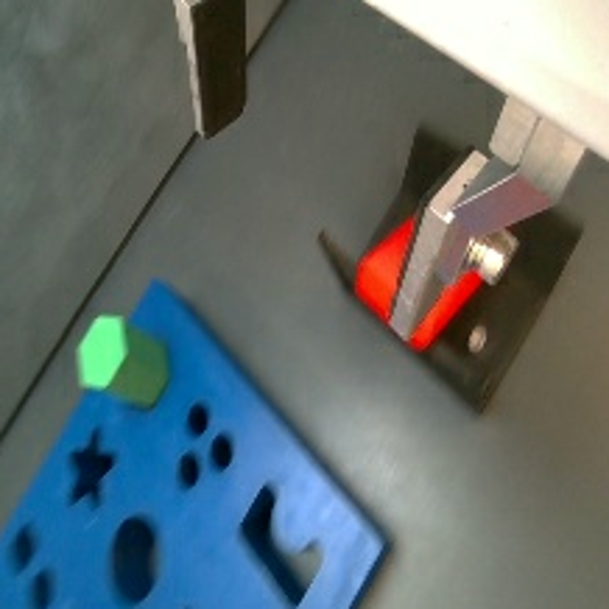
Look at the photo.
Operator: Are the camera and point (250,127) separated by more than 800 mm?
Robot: nope
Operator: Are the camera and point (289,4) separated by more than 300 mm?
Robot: yep
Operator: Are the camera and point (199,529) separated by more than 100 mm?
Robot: yep
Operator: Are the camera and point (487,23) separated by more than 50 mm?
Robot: yep
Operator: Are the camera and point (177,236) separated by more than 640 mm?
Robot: nope
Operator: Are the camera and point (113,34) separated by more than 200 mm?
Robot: yep
